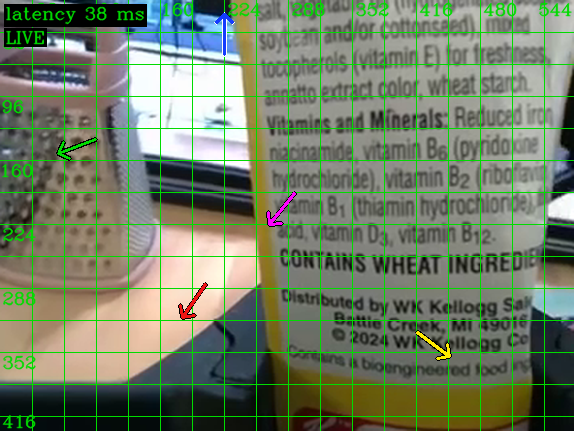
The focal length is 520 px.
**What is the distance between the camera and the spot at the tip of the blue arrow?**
100.1 cm

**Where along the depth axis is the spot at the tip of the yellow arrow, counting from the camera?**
6.3 cm

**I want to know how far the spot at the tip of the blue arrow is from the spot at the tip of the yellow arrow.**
103.2 cm

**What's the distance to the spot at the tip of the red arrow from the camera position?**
48.0 cm

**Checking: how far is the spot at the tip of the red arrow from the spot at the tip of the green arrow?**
17.6 cm

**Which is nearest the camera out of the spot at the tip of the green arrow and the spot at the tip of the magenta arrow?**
the spot at the tip of the magenta arrow

